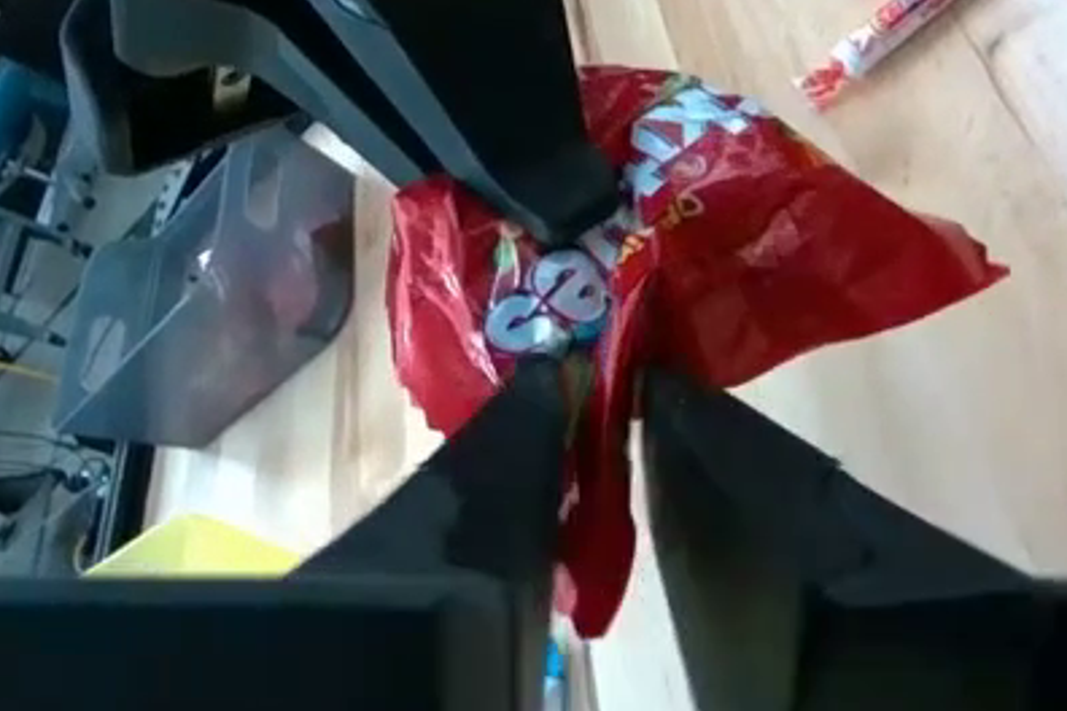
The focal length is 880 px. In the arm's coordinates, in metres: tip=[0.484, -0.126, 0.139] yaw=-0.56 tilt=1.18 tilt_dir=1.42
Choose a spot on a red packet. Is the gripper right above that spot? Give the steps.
Red packet: at (758, 262)
Spot straight below the gripper: (1025, 612)
Error right in the image ≈ 0.021 m (as if seen from straight overhead; perspective puts the point's pixel left of the landing spot)
Error up in the image ≈ 0.013 m
Image right, in the arm's axes = (cos(yaw), sin(yaw)) = (cos(-0.56), sin(-0.56)) = (0.847, -0.531)
Image up, in the arm's axes = (-sin(yaw), cos(yaw)) = (0.531, 0.847)
Move = error right * image right + error up * image up = 0.021 * (0.847, -0.531) + 0.013 * (0.531, 0.847) = (0.025, 0.000) m
Target = tip + move = (0.484, -0.126) + (0.025, 0.000) = (0.509, -0.126) m
Length of the move = sqrt(0.025^2 + 0.000^2) = 0.025 m
Lined up (within 0.02 m)? 0.025 >= 0.02, so no
